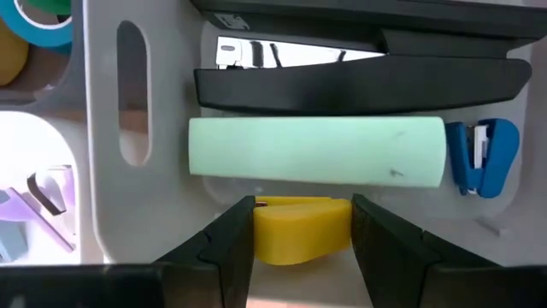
The camera depth at the point at <36, 186> is 166 mm.
A straight line from the point at <59, 251> to the small blue stapler at pixel <483, 158> would be 266 mm long.
The 3D distance between the black stapler at pixel <359, 81> and the pale green stapler at pixel <316, 150> comes to 40 mm.
